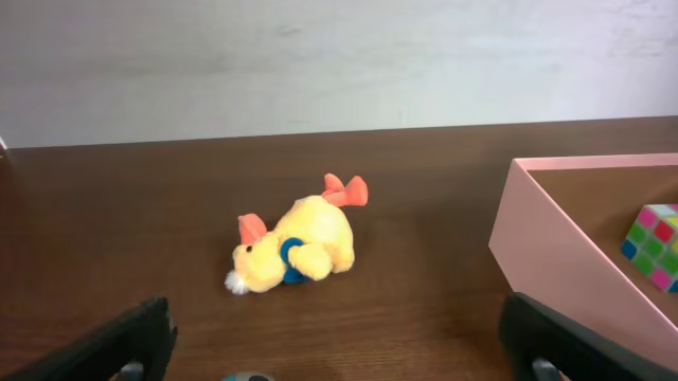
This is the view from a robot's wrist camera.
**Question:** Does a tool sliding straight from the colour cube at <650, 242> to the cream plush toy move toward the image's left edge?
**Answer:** yes

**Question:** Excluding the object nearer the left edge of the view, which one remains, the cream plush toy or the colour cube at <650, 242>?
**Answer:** the colour cube

